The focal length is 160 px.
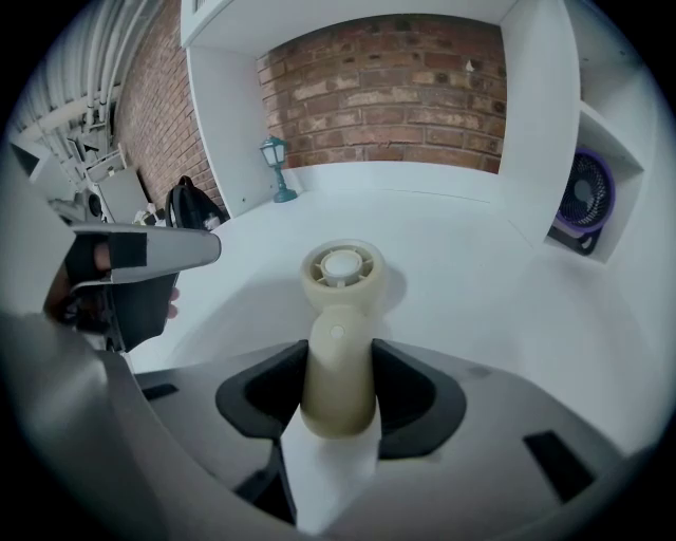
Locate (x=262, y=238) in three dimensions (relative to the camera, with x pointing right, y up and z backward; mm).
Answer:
(-151, 51, -292)

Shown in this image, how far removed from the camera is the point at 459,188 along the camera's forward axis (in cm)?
35.3

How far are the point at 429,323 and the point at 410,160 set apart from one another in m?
0.505

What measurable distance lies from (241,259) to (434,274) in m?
0.290

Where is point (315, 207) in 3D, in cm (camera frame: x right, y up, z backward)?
(-6.1, 14.0, -38.0)

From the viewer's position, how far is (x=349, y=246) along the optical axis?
13.1 cm

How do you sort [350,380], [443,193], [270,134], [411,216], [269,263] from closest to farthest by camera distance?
[350,380], [269,263], [411,216], [443,193], [270,134]

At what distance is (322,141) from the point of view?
47.4 centimetres

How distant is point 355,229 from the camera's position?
0.273 m

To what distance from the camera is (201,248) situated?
3.50 inches

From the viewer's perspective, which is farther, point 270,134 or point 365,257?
point 270,134

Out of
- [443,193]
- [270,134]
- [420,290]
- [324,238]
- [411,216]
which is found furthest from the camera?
[270,134]

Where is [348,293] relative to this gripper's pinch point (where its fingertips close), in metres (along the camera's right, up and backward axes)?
(0.012, 0.033, -0.001)

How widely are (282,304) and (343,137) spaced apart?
1.794 ft

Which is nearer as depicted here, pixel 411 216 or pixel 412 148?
pixel 411 216

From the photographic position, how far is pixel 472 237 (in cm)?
22.4

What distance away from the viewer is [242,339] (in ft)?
0.453

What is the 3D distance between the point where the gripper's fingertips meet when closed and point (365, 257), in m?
0.067

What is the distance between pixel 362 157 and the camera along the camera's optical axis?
47.5 centimetres

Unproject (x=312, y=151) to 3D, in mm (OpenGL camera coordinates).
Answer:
(-102, 411, -509)

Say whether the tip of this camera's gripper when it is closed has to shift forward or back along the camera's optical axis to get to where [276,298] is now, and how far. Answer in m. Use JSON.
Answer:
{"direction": "forward", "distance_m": 0.069}

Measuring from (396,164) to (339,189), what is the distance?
0.187 metres

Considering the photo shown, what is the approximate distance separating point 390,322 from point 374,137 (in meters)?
0.536

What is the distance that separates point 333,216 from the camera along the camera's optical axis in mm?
327

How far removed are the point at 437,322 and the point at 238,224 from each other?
0.459 m

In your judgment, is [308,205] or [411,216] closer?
[411,216]

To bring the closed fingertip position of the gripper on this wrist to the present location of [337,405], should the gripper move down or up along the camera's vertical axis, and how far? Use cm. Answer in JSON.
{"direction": "down", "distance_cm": 2.0}
